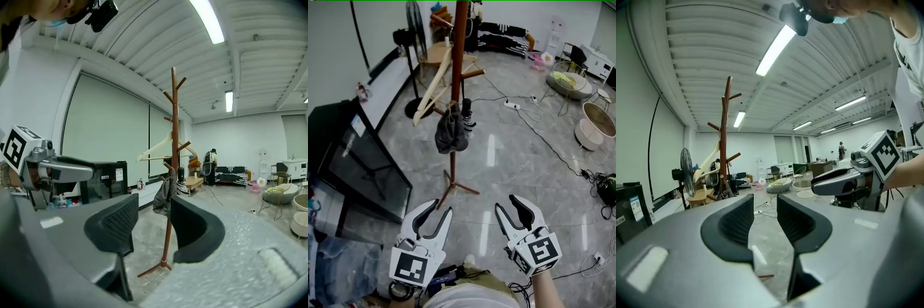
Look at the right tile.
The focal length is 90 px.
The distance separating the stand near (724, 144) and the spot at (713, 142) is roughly 3.9 meters.
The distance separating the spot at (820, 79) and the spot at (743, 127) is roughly 3.6 meters.
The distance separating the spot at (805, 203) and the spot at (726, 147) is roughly 4.3 meters.
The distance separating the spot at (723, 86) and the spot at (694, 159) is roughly 2.8 meters.
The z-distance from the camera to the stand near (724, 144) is 0.4 meters.
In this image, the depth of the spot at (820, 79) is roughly 1.7 meters.
